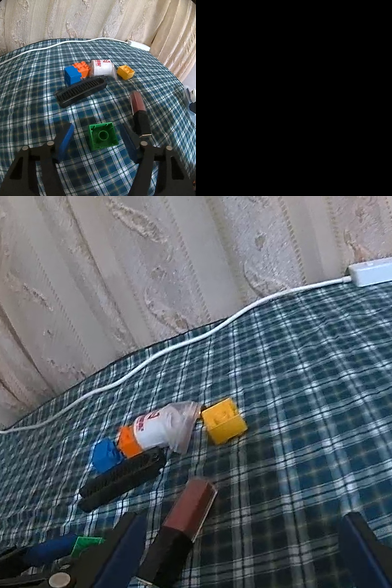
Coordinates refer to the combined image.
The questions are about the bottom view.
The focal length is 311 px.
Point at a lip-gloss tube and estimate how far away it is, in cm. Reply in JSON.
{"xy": [182, 537], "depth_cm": 20.2}
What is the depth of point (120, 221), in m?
0.361
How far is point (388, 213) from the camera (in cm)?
36.0
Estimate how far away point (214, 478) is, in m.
0.250
